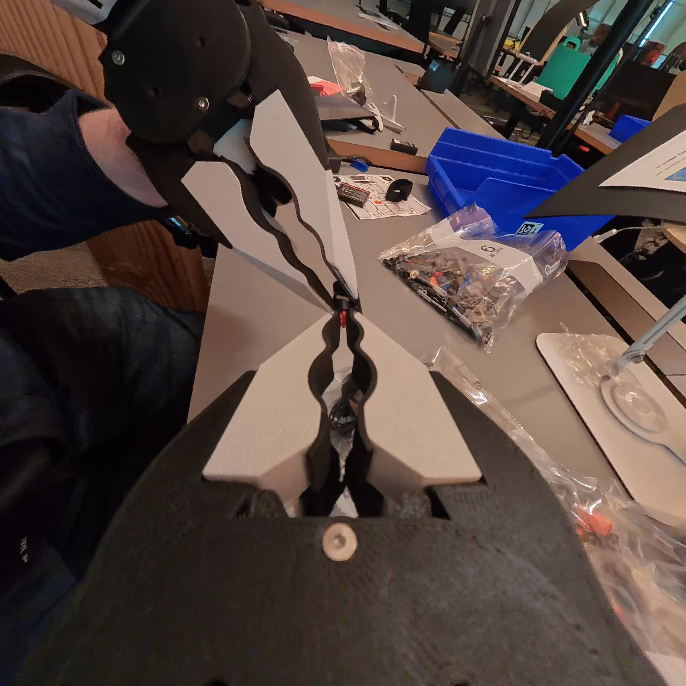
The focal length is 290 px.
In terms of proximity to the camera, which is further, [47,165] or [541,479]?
[47,165]

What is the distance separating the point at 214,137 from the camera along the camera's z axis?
14.8 cm

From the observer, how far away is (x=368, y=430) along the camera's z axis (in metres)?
0.074

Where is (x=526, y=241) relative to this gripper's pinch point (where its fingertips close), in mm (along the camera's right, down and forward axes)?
(248, -122, 236)

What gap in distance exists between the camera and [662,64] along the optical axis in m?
3.939

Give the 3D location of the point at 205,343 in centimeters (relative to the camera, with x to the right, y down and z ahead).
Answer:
(-13.6, 0.1, 28.4)

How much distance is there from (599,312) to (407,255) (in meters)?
0.351

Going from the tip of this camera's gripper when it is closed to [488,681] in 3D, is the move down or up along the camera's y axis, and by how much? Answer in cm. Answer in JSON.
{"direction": "down", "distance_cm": 5.8}

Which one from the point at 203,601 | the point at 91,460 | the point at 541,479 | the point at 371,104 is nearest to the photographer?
the point at 203,601

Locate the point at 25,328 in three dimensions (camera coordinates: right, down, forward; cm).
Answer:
(-34.5, -1.6, 31.2)

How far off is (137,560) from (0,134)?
0.337 m

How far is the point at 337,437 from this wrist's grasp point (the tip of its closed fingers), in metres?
0.138

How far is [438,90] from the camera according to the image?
1.114 m

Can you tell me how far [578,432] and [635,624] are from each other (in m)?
0.157

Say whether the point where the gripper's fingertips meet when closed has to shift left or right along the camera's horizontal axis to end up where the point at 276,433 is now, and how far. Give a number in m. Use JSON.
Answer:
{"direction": "left", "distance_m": 0.017}

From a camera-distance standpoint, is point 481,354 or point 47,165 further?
point 481,354

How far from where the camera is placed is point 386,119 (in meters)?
0.688

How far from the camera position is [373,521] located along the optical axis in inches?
2.06

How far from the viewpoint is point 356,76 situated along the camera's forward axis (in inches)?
28.92

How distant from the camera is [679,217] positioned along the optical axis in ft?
0.951

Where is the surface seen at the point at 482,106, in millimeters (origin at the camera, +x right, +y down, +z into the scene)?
(1841, -3127, 3808)

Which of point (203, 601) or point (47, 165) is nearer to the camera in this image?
point (203, 601)

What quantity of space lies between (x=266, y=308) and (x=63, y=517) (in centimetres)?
26.3

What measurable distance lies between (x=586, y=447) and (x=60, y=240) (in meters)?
0.569

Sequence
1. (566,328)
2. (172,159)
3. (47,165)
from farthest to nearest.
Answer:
(566,328), (47,165), (172,159)

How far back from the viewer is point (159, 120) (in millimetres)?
136

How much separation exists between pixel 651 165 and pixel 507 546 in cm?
53.0
